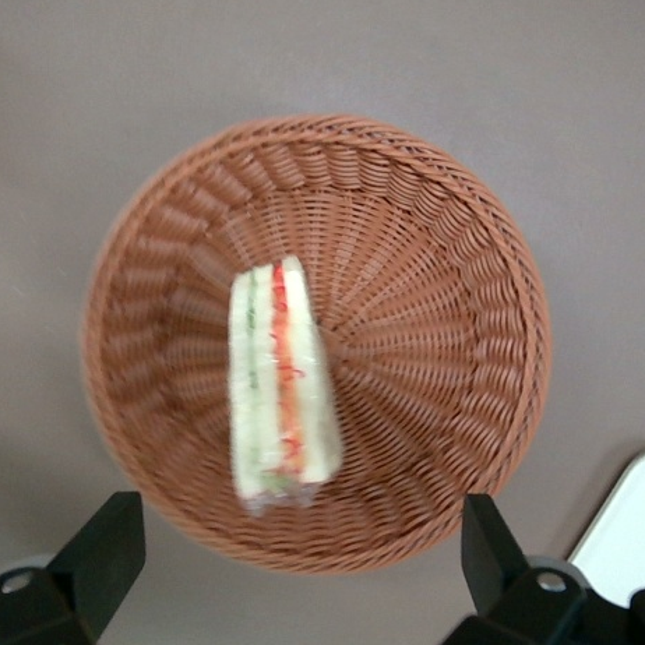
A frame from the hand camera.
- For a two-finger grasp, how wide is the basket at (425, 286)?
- 28.8 cm
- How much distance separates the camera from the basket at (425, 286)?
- 36.9 cm
